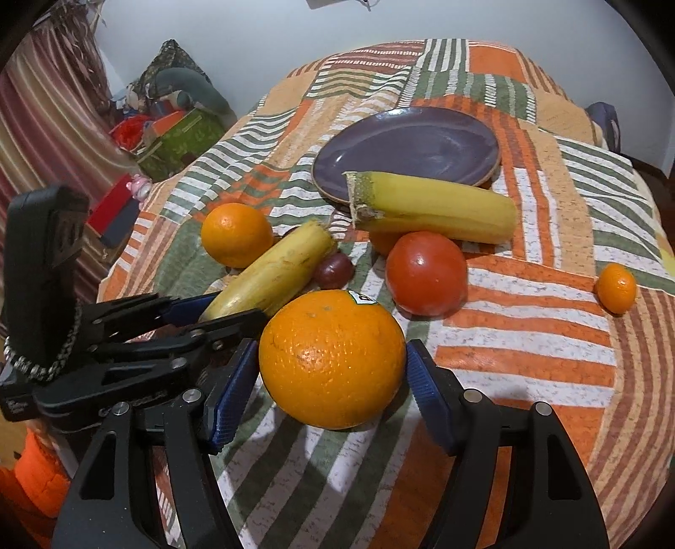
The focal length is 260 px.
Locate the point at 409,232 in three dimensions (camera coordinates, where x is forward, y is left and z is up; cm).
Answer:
(13.4, -4.2, 2.6)

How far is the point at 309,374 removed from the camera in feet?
0.296

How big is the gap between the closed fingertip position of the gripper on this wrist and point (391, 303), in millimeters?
46

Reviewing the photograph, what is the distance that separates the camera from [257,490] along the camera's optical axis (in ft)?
0.299

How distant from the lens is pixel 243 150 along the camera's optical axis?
0.389m

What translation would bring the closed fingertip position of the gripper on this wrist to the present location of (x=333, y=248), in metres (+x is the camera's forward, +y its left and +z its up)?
(0.042, -0.001, 0.057)

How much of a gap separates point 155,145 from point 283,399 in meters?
1.571

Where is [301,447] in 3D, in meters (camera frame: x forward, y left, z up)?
(0.109, 0.014, -0.082)

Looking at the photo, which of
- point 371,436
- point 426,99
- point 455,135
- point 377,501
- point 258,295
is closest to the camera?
point 377,501

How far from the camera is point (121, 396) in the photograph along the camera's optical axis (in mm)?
66

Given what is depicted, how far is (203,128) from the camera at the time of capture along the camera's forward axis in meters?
1.231

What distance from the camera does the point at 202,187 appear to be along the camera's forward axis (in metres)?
0.340

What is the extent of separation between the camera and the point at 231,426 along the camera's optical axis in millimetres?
73

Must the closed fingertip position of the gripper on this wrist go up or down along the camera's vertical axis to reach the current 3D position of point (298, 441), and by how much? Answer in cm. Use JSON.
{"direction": "down", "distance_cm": 4.4}

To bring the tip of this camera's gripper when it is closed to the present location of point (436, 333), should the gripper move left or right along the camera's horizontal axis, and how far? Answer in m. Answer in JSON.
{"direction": "right", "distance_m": 0.055}

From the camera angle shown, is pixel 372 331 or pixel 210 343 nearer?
pixel 372 331

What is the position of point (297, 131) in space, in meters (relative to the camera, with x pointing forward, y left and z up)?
(0.335, 0.048, 0.217)

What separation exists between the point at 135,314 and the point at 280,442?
121mm

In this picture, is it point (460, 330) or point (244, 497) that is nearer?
point (244, 497)

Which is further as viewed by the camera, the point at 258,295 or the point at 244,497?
the point at 258,295

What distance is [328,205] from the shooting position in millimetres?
229

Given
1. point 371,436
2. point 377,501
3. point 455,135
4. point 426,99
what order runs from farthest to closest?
point 426,99 → point 455,135 → point 371,436 → point 377,501

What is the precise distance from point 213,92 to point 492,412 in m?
1.698

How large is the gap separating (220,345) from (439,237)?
126mm

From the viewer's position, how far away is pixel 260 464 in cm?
10.3

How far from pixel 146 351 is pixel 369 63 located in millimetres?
571

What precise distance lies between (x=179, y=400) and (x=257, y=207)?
238 millimetres
